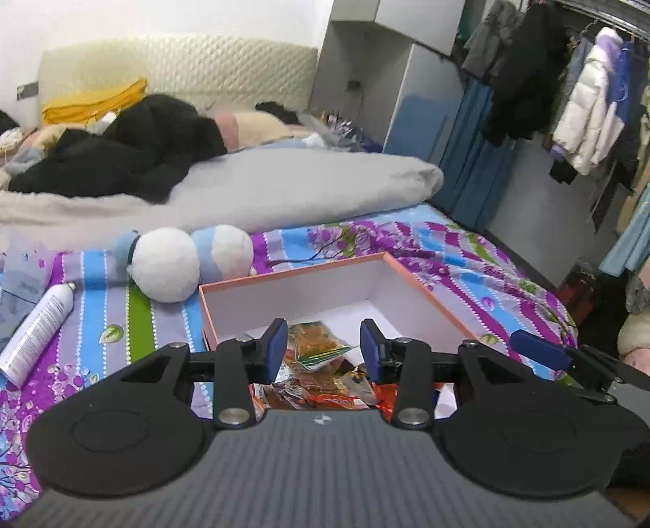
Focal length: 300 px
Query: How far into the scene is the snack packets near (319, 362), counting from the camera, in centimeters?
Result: 40.7
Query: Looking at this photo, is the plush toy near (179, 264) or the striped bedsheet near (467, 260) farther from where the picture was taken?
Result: striped bedsheet
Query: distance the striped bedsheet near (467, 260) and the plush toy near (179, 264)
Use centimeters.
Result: 68.1
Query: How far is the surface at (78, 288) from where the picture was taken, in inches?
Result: 16.7
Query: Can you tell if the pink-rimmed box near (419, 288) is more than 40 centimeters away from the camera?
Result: yep
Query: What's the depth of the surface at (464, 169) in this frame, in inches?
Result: 88.5
